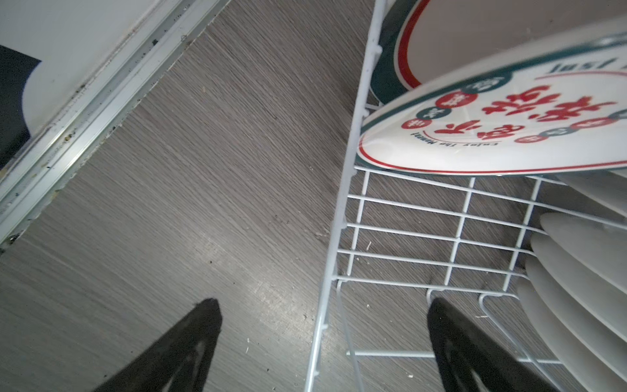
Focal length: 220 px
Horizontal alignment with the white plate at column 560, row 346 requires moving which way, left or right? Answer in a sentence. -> The side of the gripper that the white plate at column 560, row 346 is on is the right.
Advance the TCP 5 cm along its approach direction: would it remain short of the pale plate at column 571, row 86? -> No
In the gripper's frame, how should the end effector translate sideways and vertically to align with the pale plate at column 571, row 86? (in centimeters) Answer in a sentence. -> The in-plane displacement from the gripper axis to the pale plate at column 571, row 86 amounts to 8.8 cm to the right and 8.4 cm up.
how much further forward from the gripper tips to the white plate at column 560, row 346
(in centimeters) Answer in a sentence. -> The along-axis distance from the fingertips to the white plate at column 560, row 346 works out to 4.8 cm.
